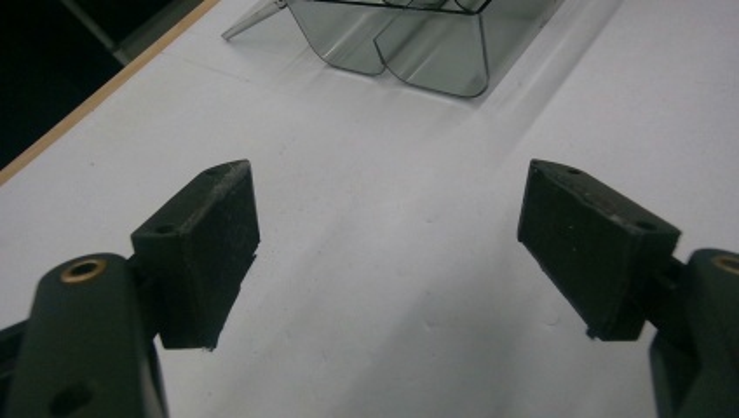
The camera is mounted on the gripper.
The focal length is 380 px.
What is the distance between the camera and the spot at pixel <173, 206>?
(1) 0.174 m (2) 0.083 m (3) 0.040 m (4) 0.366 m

2

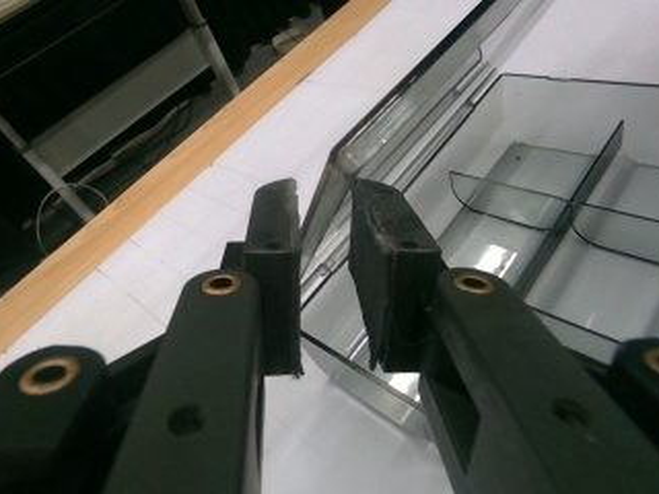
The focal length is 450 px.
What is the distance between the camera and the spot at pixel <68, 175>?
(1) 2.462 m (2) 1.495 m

2

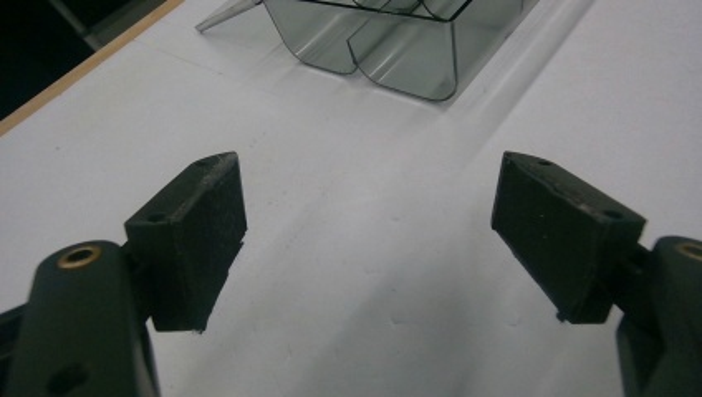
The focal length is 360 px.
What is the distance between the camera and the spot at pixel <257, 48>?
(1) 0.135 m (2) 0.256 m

2

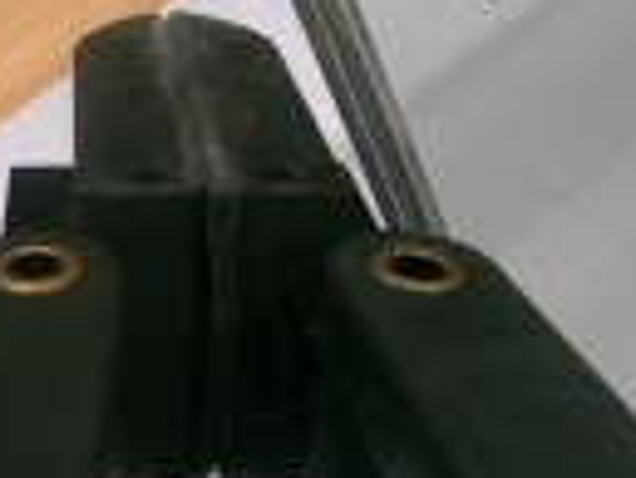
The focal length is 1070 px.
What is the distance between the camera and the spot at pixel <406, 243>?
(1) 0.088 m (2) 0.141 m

1

